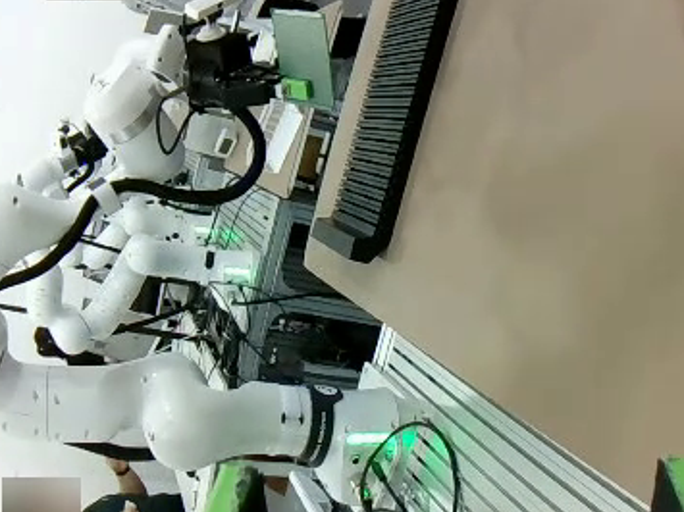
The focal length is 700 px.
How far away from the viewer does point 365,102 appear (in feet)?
3.334

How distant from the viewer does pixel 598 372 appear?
49.9 cm

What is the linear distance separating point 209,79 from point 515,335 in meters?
0.507

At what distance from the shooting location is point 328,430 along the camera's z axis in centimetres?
103.3

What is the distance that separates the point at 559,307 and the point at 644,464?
0.539 ft

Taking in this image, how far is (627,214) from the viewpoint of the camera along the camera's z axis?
504 mm

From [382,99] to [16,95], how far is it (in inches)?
174.89

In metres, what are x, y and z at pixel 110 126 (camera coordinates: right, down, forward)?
(-0.321, -0.178, 0.911)

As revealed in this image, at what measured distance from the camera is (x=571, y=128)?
1.931 feet

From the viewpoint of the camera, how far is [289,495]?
1.317 m

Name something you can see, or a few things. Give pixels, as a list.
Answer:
- far-off PCB [303,47]

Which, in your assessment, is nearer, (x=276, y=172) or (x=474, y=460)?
(x=474, y=460)

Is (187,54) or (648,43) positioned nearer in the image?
(648,43)

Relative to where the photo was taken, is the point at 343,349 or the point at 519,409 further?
the point at 343,349

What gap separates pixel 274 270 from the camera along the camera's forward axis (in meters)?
2.118

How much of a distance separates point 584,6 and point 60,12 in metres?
4.742

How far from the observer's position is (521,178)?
64.8cm

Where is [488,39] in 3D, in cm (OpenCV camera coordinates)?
(16.4, -25.2, 76.0)
